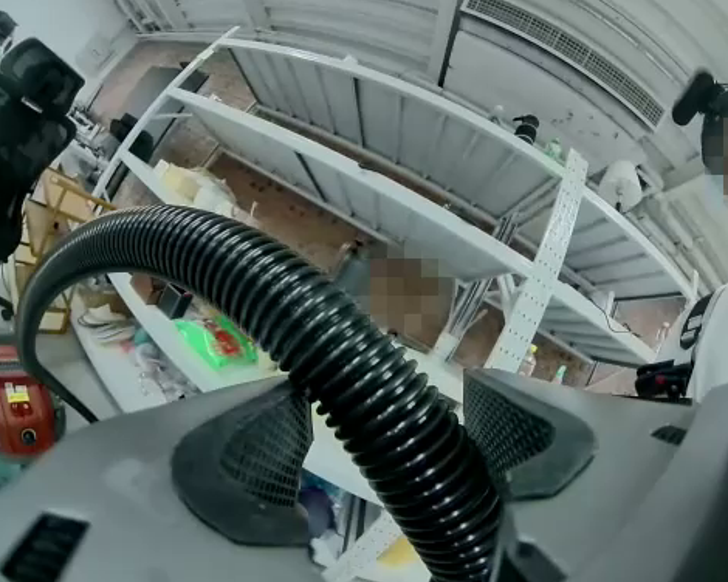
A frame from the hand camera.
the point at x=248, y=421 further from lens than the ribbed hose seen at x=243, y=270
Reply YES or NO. NO
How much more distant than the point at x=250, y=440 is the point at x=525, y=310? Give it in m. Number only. 0.528
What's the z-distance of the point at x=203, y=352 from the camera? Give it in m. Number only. 0.759
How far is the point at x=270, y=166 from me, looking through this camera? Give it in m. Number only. 1.208
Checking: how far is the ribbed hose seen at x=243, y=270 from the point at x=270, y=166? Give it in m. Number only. 1.405
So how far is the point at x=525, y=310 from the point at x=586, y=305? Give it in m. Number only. 0.258
